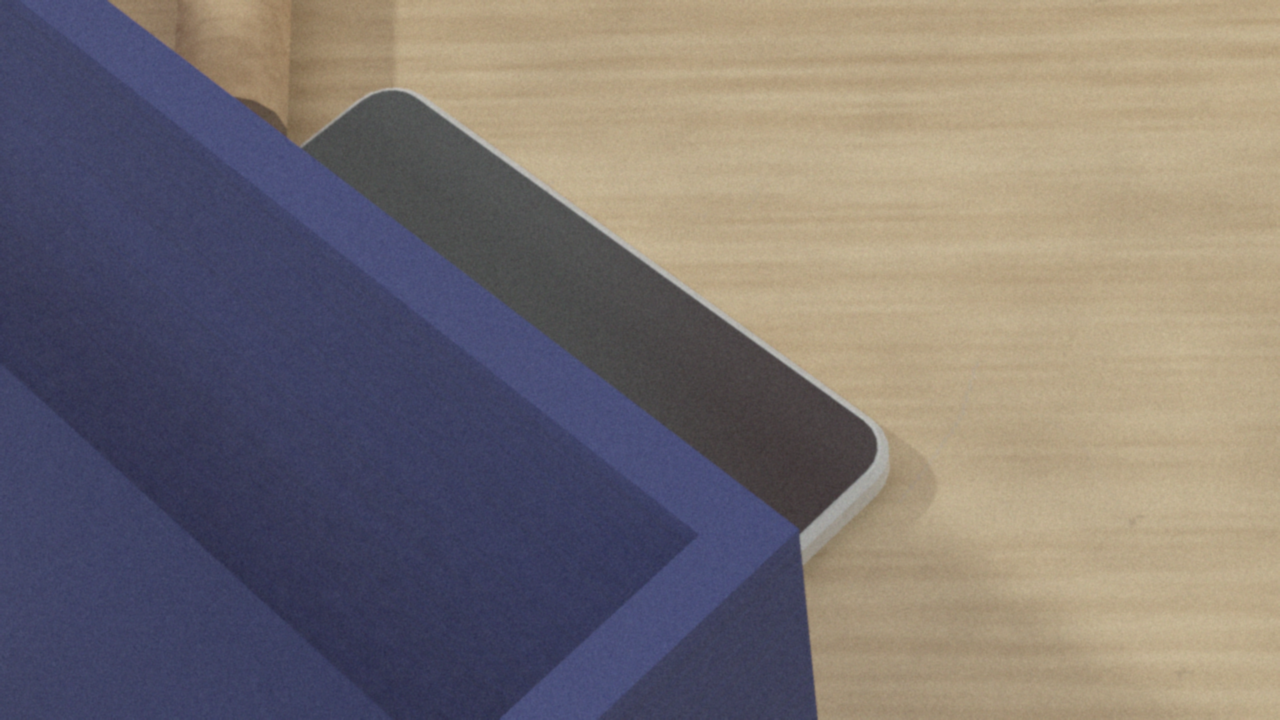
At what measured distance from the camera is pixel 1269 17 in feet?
1.761

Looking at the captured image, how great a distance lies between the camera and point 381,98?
1.767 feet

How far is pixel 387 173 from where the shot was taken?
1.726ft

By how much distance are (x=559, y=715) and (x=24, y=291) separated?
219 millimetres

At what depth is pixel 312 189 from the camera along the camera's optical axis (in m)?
0.311

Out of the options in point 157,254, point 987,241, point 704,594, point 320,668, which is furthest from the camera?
point 987,241

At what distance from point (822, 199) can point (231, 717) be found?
0.161 meters

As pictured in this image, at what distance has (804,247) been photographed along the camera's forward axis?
1.685 feet

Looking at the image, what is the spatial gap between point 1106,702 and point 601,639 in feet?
0.656

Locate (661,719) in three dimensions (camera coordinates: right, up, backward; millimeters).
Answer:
(2, -39, -276)

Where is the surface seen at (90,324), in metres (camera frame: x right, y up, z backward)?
(-0.094, 0.006, -0.430)

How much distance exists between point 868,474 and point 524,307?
79mm

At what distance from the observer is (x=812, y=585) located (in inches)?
18.38

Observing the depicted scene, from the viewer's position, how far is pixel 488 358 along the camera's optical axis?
29.3 centimetres

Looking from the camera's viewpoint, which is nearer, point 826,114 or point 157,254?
point 157,254

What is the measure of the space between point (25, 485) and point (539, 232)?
0.114 metres

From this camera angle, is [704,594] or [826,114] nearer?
[704,594]

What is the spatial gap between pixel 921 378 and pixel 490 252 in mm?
91

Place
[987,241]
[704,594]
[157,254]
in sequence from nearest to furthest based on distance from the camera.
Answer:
[704,594] < [157,254] < [987,241]

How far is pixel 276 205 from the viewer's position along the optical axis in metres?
0.311

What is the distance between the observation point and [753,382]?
0.485 metres

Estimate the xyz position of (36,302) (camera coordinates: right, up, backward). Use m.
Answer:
(-0.108, 0.010, -0.450)

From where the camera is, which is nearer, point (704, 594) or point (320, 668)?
point (704, 594)
